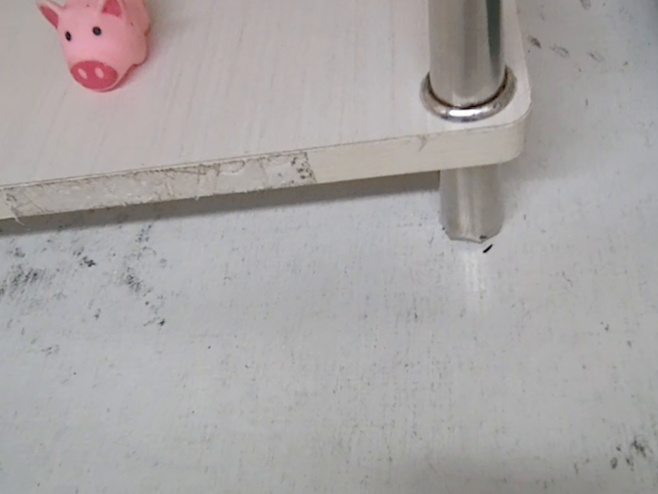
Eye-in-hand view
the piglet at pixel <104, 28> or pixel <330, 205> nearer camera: the piglet at pixel <104, 28>
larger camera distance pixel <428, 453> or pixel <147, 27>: pixel <147, 27>
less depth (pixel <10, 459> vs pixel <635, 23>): pixel <10, 459>
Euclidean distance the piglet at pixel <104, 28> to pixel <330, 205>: 5 inches
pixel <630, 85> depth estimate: 12 inches
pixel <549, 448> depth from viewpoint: 8 inches
